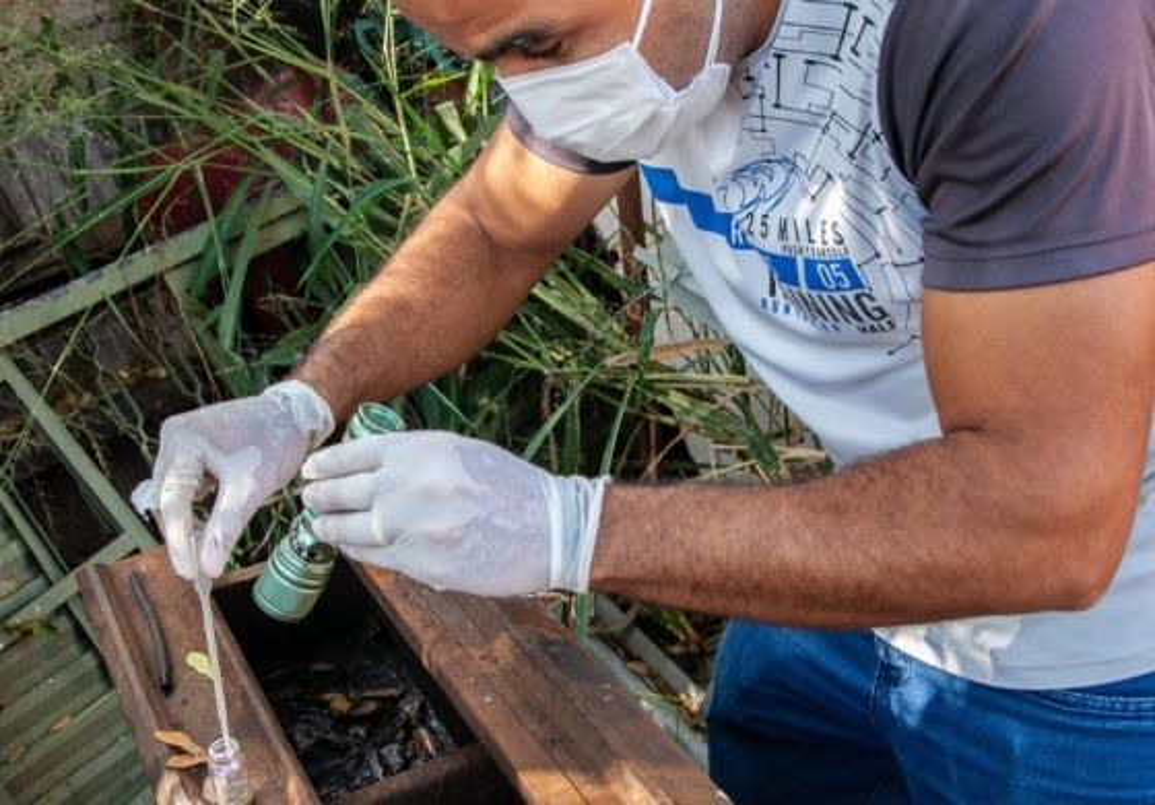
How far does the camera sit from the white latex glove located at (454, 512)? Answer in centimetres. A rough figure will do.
103 cm
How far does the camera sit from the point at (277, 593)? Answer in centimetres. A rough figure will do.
116 cm
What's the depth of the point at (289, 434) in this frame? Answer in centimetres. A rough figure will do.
120 cm
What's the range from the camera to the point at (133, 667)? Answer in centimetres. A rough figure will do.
118 cm
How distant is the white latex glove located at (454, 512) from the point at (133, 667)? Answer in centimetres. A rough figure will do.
27 cm
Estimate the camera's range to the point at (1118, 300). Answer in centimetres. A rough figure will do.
93 cm
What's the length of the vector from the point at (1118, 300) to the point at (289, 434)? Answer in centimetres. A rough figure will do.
51 cm
